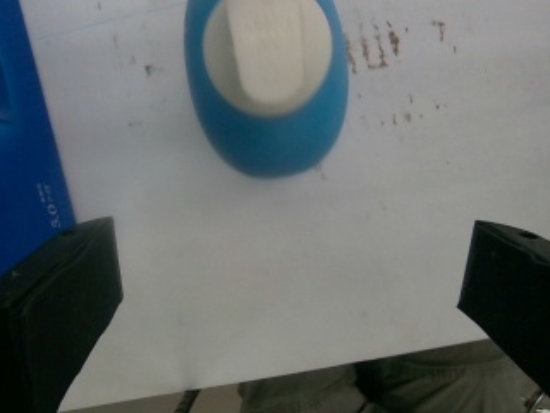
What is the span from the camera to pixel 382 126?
0.283 meters

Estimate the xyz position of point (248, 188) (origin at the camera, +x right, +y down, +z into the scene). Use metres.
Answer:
(-0.021, -0.014, 0.286)

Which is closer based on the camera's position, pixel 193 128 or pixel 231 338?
pixel 193 128

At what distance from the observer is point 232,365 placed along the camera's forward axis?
0.999 ft

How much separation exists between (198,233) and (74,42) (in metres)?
0.170

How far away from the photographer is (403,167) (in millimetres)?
287

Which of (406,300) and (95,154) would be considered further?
(406,300)

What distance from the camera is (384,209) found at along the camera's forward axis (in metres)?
0.291

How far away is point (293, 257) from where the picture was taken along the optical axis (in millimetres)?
294

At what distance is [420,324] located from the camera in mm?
305

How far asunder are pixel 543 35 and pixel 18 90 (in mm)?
369

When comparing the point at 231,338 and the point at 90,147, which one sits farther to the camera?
the point at 231,338

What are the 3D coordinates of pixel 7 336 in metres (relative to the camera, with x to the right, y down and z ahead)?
(-0.043, 0.021, 0.056)

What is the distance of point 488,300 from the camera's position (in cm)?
8.9

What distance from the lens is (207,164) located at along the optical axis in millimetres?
282

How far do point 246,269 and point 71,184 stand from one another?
0.152 m

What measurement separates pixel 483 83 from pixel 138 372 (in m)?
0.351

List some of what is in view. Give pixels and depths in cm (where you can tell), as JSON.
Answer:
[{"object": "blue bottle", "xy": [267, 85]}, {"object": "white sheet", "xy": [256, 258], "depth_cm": 29.3}]
